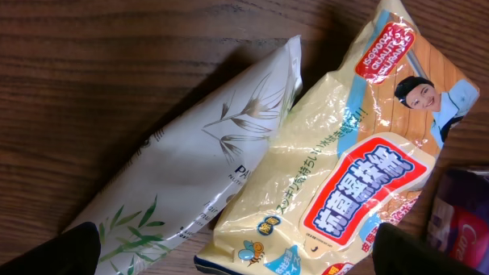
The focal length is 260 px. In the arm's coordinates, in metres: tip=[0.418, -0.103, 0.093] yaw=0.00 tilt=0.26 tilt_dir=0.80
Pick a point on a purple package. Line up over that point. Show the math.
Purple package: at (459, 220)
Where the gripper would land: (213, 181)
Offset right in the image ≈ 0.202 m
Offset up in the image ≈ -0.056 m
Image right, in the arm's axes = (cos(yaw), sin(yaw)) = (cos(0.00), sin(0.00)) = (1.000, 0.000)
Image up, in the arm's axes = (-sin(yaw), cos(yaw)) = (0.000, 1.000)
Move = offset right · image right + offset up · image up = 0.202 · (1.000, 0.000) + (-0.056) · (0.000, 1.000) = (0.202, -0.056) m
Goal = tip + move = (0.418, -0.103) + (0.202, -0.056) = (0.620, -0.159) m
Length of the move = √(0.202² + (-0.056)²) = 0.210 m
Already lined up (within 0.02 m)? 0.210 ≥ 0.02, so no
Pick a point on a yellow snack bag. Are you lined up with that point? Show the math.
Yellow snack bag: at (339, 177)
Where the gripper would land: (213, 181)
Offset right in the image ≈ 0.083 m
Offset up in the image ≈ -0.007 m
Image right, in the arm's axes = (cos(yaw), sin(yaw)) = (cos(0.00), sin(0.00)) = (1.000, 0.000)
Image up, in the arm's axes = (-sin(yaw), cos(yaw)) = (0.000, 1.000)
Move = offset right · image right + offset up · image up = 0.083 · (1.000, 0.000) + (-0.007) · (0.000, 1.000) = (0.083, -0.007) m
Goal = tip + move = (0.418, -0.103) + (0.083, -0.007) = (0.501, -0.110) m
Length of the move = √(0.083² + (-0.007)²) = 0.083 m
Lined up (within 0.02 m)? 0.083 ≥ 0.02, so no
